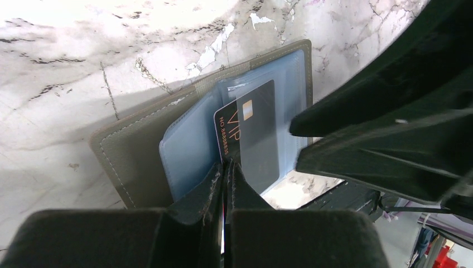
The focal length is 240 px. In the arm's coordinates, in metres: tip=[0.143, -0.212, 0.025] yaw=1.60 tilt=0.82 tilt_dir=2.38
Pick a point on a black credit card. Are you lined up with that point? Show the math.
Black credit card: at (245, 119)
Going straight down, the gripper lands at: (212, 158)
Error right in the picture ≈ 0.014 m
Error up in the picture ≈ 0.028 m
Picture right, in the arm's axes = (cos(yaw), sin(yaw)) = (cos(1.60), sin(1.60)) = (-0.029, 1.000)
Picture up, in the arm's axes = (-sin(yaw), cos(yaw)) = (-1.000, -0.029)
Move = error right · picture right + error up · picture up = 0.014 · (-0.029, 1.000) + 0.028 · (-1.000, -0.029) = (-0.028, 0.013) m
Target = tip + move = (0.143, -0.212) + (-0.028, 0.013) = (0.115, -0.199) m
Distance to move = √((-0.028)² + 0.013²) = 0.031 m
Lined up (within 0.02 m)? 0.031 ≥ 0.02, so no
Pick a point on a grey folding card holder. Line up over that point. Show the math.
Grey folding card holder: at (124, 142)
Going straight down, the gripper lands at: (212, 158)
Error right in the picture ≈ -0.053 m
Error up in the picture ≈ 0.024 m
Picture right, in the arm's axes = (cos(yaw), sin(yaw)) = (cos(1.60), sin(1.60)) = (-0.029, 1.000)
Picture up, in the arm's axes = (-sin(yaw), cos(yaw)) = (-1.000, -0.029)
Move = error right · picture right + error up · picture up = -0.053 · (-0.029, 1.000) + 0.024 · (-1.000, -0.029) = (-0.022, -0.054) m
Target = tip + move = (0.143, -0.212) + (-0.022, -0.054) = (0.121, -0.266) m
Distance to move = √((-0.022)² + (-0.054)²) = 0.058 m
Lined up before moving (within 0.02 m)? 0.058 ≥ 0.02, so no
